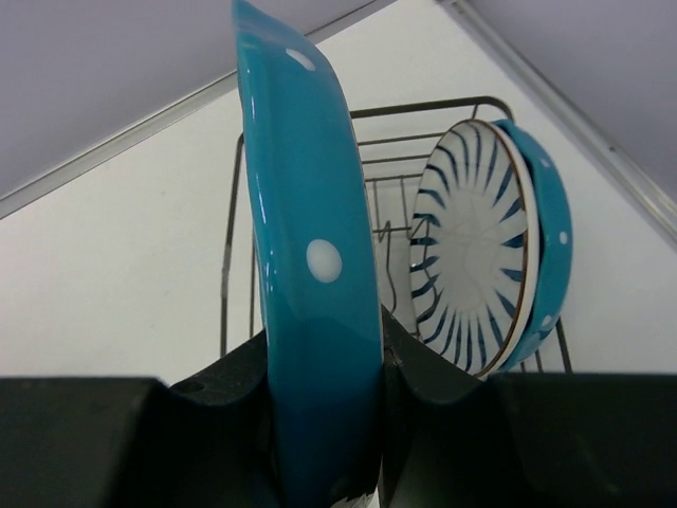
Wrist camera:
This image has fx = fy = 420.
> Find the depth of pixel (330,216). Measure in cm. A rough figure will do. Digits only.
9
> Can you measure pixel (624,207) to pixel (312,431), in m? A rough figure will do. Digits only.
0.47
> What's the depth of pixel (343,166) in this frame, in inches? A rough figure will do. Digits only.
4
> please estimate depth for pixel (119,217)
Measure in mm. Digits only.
517
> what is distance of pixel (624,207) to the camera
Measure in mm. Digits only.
431
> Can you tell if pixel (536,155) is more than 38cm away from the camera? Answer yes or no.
No
